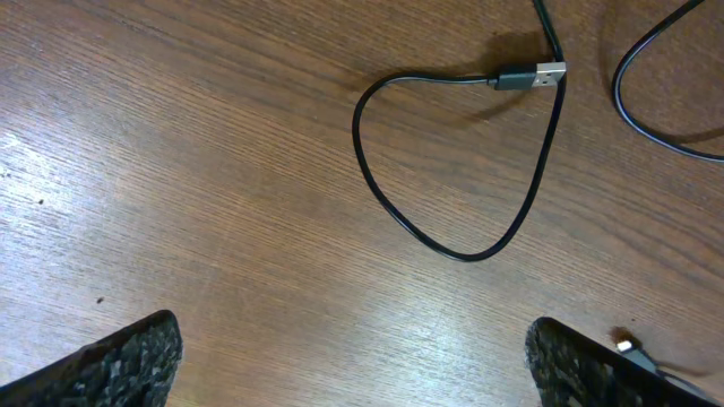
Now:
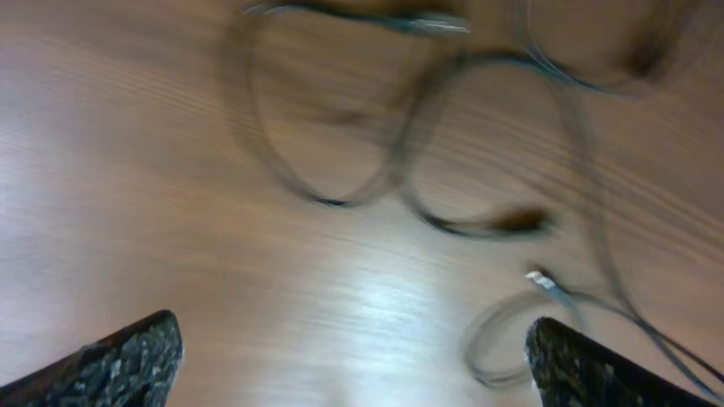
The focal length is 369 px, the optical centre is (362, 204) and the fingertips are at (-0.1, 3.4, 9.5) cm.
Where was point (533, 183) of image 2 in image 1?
[632, 243]
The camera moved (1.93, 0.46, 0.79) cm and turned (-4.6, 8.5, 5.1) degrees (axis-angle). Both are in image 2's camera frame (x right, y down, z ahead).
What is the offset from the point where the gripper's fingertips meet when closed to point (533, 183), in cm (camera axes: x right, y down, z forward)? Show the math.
In image 1: (632, 243)
Lens distortion: small, but the point shifts too little to triangulate reliably
Depth ≈ 22.7 cm
Right of the camera = (x - centre x) × depth / focal length = (533 - 362) × 22.7 / 369 = 10.5 cm
Down from the camera = (y - centre y) × depth / focal length = (183 - 204) × 22.7 / 369 = -1.3 cm
Offset = (right, down, depth) - fingertips = (10.5, -1.3, 22.7) - (-0.1, 3.4, 9.5) = (10.6, -4.7, 13.2) cm
Between the fingers? no
